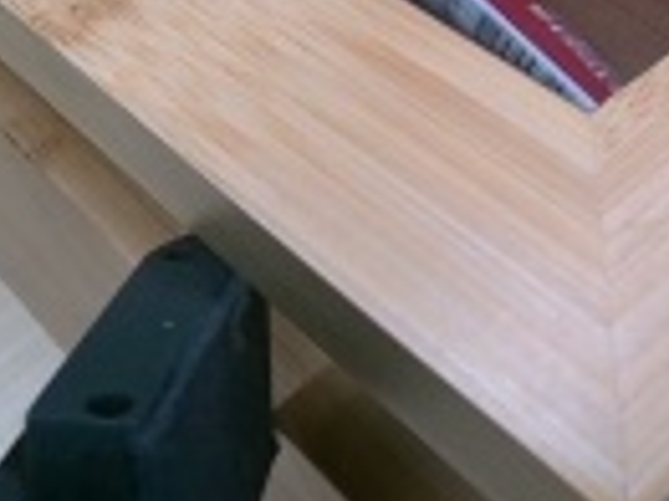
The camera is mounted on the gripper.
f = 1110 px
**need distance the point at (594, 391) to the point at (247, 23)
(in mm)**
45 mm.

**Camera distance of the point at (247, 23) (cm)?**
9.6 cm.

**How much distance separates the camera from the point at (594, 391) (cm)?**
7.3 cm.

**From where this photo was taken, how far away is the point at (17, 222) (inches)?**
6.4 in.

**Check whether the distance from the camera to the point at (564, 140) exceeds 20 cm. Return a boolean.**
False

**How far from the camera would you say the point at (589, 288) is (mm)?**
77 mm.

